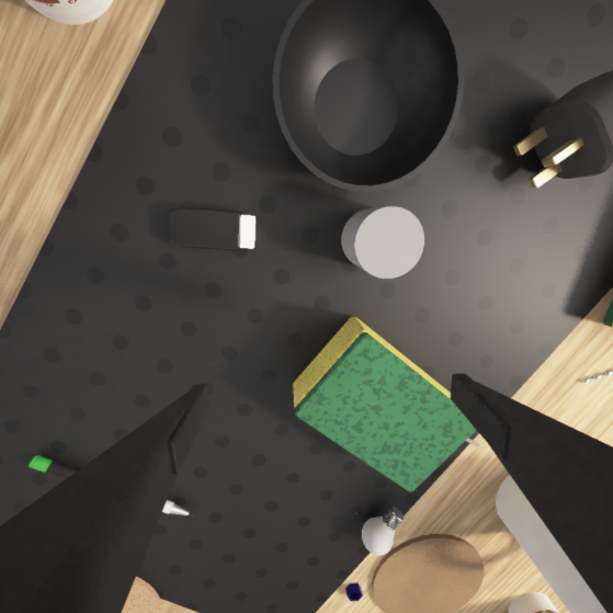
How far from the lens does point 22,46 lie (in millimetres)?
168

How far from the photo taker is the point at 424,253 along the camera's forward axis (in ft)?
0.695

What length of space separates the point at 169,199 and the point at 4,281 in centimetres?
11.7

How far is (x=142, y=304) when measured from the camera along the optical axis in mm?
206

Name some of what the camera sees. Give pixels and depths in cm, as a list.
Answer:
- nut [354, 591]: 28.5 cm
- sponge [379, 406]: 19.7 cm
- coaster [428, 576]: 29.1 cm
- bulb [381, 532]: 24.9 cm
- bowl [367, 88]: 18.0 cm
- cylinder [384, 241]: 16.8 cm

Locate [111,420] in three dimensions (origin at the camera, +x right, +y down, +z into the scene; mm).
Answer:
(-139, 81, 227)

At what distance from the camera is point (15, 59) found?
0.169 m

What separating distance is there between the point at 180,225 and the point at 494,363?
237 millimetres

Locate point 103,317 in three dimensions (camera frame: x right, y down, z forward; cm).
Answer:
(-13.2, 0.7, 20.7)

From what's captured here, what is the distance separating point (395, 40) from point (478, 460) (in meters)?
0.300

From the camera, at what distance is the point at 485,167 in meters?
0.200

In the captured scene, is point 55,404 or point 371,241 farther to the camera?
point 55,404

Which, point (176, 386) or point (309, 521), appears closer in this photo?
point (176, 386)

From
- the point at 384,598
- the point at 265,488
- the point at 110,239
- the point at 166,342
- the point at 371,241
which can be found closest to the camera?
the point at 371,241

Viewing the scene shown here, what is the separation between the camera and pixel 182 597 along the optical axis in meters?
0.277

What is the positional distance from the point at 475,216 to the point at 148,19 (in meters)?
0.219

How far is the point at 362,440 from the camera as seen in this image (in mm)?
202

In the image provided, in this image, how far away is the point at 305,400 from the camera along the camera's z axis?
192 millimetres
